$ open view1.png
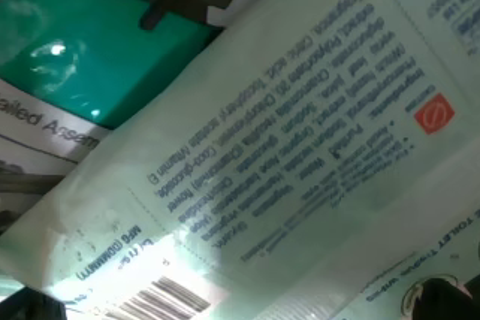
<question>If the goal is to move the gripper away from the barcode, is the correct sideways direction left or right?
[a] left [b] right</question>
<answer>b</answer>
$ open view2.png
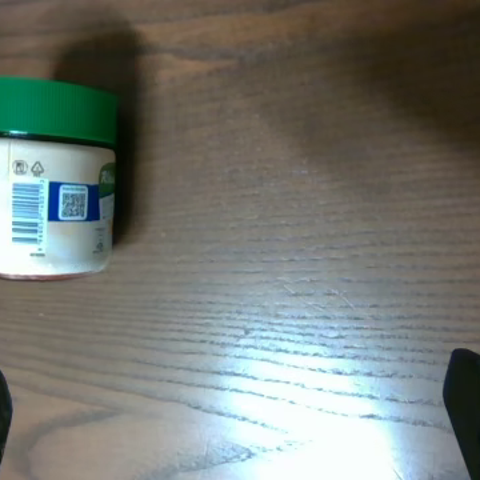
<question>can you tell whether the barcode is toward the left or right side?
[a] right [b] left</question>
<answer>b</answer>
